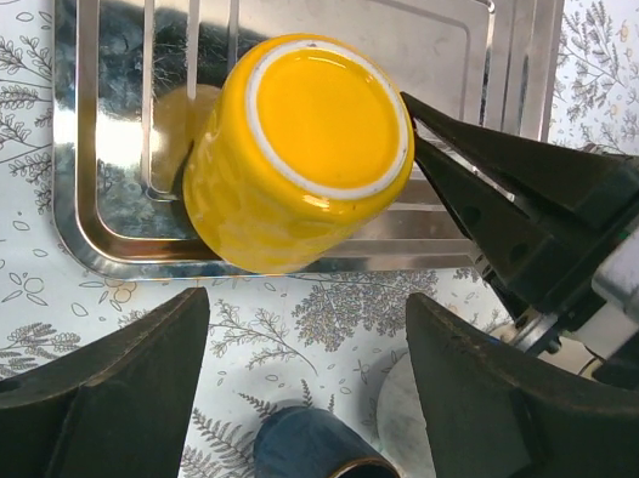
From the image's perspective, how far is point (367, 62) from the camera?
20.1cm

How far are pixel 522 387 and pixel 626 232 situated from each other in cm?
10.1

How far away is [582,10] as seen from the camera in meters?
0.40

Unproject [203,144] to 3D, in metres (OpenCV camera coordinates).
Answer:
(-0.049, -0.040, 0.202)

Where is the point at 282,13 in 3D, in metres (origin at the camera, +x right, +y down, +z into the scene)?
(-0.021, -0.128, 0.270)

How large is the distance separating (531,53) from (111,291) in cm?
34.8

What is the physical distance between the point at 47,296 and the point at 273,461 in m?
0.15

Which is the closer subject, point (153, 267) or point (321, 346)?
point (153, 267)

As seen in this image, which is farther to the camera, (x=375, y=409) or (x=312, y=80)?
(x=375, y=409)

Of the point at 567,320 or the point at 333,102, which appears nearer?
the point at 567,320

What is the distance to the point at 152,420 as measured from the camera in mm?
98

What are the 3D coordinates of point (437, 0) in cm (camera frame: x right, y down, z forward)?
(8.0, -16.2, 32.3)

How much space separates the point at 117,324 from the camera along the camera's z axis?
248 mm

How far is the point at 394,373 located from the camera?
323 millimetres

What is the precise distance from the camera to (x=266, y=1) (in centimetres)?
26.4

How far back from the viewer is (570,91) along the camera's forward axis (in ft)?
1.34

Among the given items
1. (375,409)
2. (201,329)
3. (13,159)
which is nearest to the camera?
(201,329)

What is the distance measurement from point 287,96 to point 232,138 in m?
0.03

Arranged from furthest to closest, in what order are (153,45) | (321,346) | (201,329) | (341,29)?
(321,346) > (341,29) > (153,45) > (201,329)

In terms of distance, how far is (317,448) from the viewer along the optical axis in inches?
10.02

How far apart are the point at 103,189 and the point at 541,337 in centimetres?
20.6

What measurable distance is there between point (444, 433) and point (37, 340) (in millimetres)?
207

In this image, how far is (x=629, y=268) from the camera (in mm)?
105
